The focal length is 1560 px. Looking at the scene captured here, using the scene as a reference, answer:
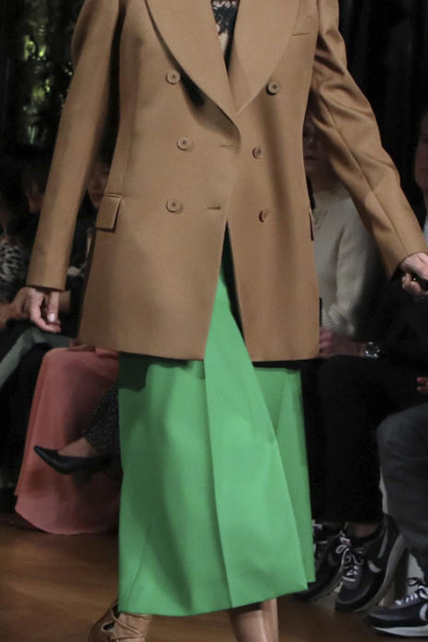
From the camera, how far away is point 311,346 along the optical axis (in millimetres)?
2503

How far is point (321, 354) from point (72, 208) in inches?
69.0

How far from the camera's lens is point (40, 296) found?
2494 millimetres

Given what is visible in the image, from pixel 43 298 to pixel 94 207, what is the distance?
3.22 m

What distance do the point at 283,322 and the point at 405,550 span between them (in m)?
1.59

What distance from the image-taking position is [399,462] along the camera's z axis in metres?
3.76

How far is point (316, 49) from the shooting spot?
2540mm

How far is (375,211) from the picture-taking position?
2.50 meters

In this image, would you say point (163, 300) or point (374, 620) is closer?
point (163, 300)

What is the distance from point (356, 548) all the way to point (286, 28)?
183 centimetres

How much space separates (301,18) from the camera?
2463mm

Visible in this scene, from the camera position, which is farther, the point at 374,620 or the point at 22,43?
the point at 22,43

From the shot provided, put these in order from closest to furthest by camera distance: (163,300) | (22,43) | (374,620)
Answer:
(163,300)
(374,620)
(22,43)

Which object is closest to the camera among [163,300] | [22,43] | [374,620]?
[163,300]

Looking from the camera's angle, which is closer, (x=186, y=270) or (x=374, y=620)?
(x=186, y=270)

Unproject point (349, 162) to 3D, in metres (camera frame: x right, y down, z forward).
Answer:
(0.22, -0.26, 2.53)

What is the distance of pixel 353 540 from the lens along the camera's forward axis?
13.0ft

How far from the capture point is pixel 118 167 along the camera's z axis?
96.2 inches

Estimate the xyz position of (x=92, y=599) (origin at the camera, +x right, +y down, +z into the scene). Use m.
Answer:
(-0.29, 0.66, 3.73)

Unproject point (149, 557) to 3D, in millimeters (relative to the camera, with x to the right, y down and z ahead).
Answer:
(-102, 371, 2479)

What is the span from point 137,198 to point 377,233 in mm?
397

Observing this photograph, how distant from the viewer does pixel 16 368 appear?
5236mm

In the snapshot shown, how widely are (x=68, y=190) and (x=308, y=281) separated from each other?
41cm
